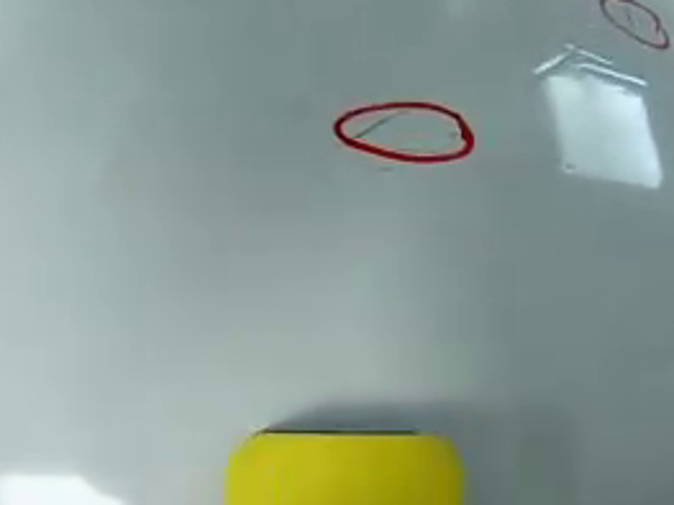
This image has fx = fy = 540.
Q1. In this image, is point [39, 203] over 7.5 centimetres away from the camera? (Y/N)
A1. Y

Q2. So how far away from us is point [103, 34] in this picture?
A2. 16.4 centimetres

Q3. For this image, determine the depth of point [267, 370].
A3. 13.2 centimetres

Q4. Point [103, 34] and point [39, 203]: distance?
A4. 6.5 centimetres

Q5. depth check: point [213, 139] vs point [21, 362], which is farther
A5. point [213, 139]

